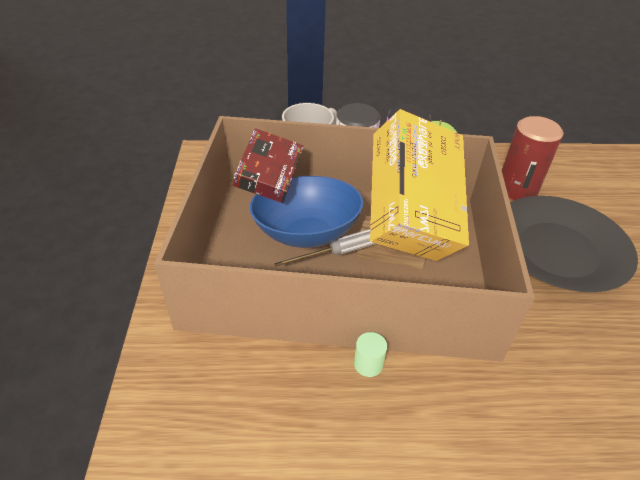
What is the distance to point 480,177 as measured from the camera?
0.76 m

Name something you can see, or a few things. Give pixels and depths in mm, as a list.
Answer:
- can (530, 156): 760 mm
- box (418, 188): 575 mm

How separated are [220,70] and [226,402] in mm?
2514

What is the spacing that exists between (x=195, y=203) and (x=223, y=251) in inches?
3.74

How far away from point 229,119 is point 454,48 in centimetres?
267.2

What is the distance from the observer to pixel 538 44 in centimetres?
313.5

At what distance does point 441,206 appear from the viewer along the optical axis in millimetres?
582

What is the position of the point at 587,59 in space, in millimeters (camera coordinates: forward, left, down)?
(3005, -1570, -1059)

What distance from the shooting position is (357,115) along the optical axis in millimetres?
766

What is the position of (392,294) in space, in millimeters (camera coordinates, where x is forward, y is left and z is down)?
(544, -77, 58)

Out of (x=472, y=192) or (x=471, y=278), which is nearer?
(x=471, y=278)

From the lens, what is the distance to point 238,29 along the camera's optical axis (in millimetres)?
3170

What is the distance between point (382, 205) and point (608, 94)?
2.68 metres

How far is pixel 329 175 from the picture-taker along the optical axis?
809 mm

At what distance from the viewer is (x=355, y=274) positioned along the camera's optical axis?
699 millimetres

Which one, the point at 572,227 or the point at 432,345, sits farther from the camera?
the point at 572,227

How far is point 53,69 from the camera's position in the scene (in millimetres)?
2738

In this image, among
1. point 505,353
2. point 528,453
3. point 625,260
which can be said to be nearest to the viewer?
point 528,453
